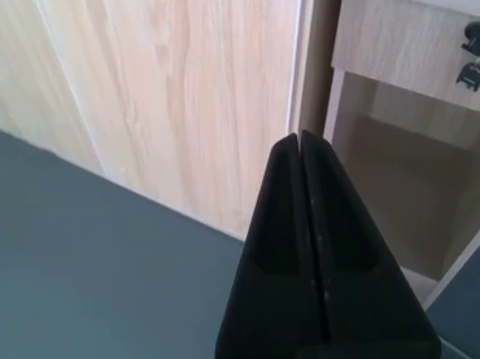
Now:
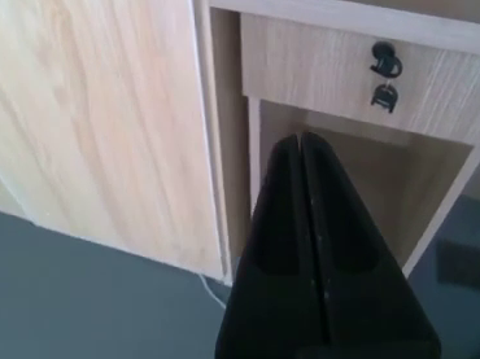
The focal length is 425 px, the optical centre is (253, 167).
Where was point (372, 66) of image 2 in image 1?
[464, 44]
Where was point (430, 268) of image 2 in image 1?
[479, 273]
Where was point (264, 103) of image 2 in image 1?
[348, 75]
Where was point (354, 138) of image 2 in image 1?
[416, 134]
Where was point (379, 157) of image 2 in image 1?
[440, 155]
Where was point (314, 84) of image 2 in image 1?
[402, 60]
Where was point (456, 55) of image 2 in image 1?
out of view
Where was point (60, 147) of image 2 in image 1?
[150, 102]
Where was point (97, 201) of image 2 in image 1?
[172, 160]
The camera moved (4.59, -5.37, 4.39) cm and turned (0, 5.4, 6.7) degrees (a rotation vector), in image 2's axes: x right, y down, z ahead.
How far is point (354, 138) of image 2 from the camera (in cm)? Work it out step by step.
In image 1: (416, 134)
Lens distortion: small
Corrected for the turn = (416, 134) rotated by (0, -5.4, -6.7) degrees = (367, 119)
Parallax in y = 119 - 138 = -19 px
Pixels from centre = 119 - 167 = -48 px
Depth = (focal length * move down - pixels from centre * move ahead) / parallax = (425 * (-5.37) - (-48) * 4.39) / (-19) = (-2282.25 - (-210.72)) / (-19) = -2071.53 / (-19) = 109.0 cm
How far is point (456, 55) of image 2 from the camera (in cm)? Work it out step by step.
In image 1: out of view, so can't triangulate
Estimated depth ~ 40.5 cm
